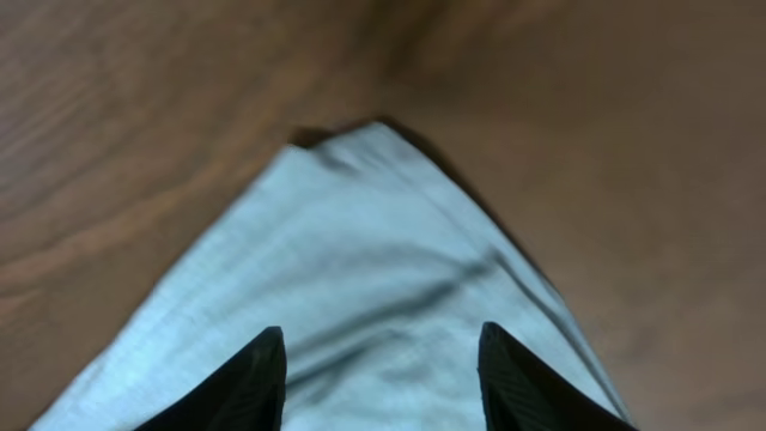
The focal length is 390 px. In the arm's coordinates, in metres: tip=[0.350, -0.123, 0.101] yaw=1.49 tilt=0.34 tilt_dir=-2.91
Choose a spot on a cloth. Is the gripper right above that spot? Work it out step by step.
Cloth: pixel (354, 255)
Where the gripper would land: (403, 257)
Error right in the picture ≈ -0.026 m
Error up in the picture ≈ 0.000 m
Picture right, in the arm's axes = (cos(yaw), sin(yaw)) = (cos(1.49), sin(1.49)) = (0.081, 0.997)
Picture up, in the arm's axes = (-sin(yaw), cos(yaw)) = (-0.997, 0.081)
Move = error right × picture right + error up × picture up = -0.026 × (0.081, 0.997) + 0.000 × (-0.997, 0.081) = (-0.002, -0.026) m
Target = tip + move = (0.350, -0.123) + (-0.002, -0.026) = (0.348, -0.149) m
Length of the move = √((-0.002)² + (-0.026)²) = 0.026 m
Lined up (within 0.02 m)? 0.026 ≥ 0.02, so no
